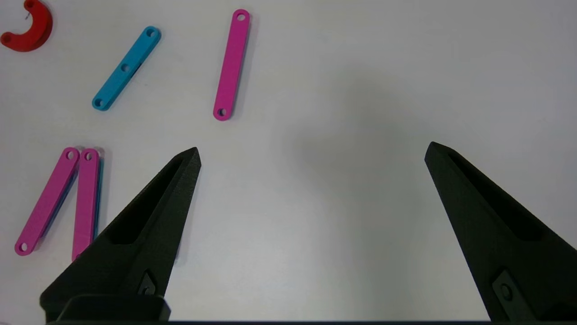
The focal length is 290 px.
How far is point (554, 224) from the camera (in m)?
0.303
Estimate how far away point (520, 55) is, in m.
0.323
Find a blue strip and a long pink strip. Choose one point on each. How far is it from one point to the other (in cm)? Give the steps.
Blue strip: at (149, 39), depth ≈ 34.0 cm
Long pink strip: at (89, 168), depth ≈ 32.6 cm
Difference across the image ≈ 16.3 cm
Depth difference = 34.0 − 32.6 = 1.4 cm
Straight-line distance = √(difference across the image² + depth difference²) = √(16.3² + 1.4²) = 16.4 cm
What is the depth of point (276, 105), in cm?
33.3
